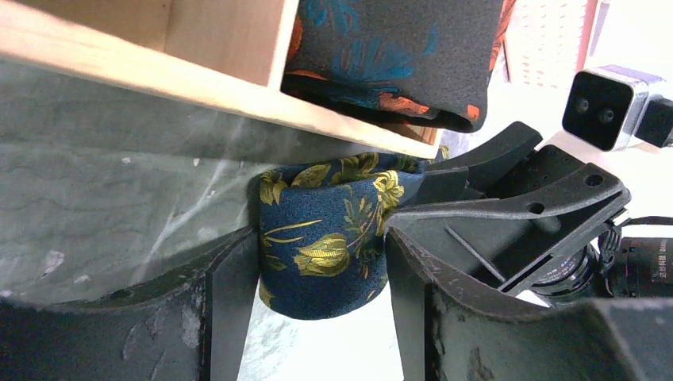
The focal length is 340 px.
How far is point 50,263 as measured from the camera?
0.303 ft

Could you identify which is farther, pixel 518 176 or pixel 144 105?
pixel 518 176

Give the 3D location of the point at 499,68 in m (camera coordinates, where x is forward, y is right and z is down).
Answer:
(0.401, 0.194, -0.146)

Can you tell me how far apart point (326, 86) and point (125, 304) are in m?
0.066

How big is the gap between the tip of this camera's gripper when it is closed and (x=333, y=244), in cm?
2.0

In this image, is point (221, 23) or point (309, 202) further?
point (309, 202)

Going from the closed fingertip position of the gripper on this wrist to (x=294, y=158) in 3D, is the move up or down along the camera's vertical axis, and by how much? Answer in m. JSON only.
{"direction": "up", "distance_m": 0.033}

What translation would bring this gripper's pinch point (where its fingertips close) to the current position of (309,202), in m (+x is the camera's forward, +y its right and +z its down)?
(-0.023, -0.003, -0.014)

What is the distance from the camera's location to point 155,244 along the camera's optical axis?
0.116 metres

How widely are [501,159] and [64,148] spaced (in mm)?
215

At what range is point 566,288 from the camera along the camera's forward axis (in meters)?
0.234

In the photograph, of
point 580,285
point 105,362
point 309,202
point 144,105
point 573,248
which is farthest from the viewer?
point 580,285

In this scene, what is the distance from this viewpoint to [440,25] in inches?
3.09

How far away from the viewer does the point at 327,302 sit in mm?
134

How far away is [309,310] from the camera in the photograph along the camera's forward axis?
0.440ft

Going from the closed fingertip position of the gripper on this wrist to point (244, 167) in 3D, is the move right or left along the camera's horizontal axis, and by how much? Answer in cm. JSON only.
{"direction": "left", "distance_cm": 3.0}

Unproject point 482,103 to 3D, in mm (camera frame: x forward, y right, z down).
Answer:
(96, 41, -25)

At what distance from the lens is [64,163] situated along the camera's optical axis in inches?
3.50

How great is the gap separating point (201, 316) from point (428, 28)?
0.087m

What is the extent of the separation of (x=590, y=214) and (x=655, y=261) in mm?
84

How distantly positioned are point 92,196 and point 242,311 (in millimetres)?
59

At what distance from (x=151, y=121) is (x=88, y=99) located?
0.017 meters

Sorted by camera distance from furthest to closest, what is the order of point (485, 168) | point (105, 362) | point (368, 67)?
point (485, 168) → point (368, 67) → point (105, 362)

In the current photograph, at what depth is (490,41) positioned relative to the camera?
88 millimetres

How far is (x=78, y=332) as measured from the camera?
4.6 centimetres

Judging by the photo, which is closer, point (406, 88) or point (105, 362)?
point (105, 362)

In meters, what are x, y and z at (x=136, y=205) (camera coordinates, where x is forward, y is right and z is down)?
(0.107, -0.063, 0.004)
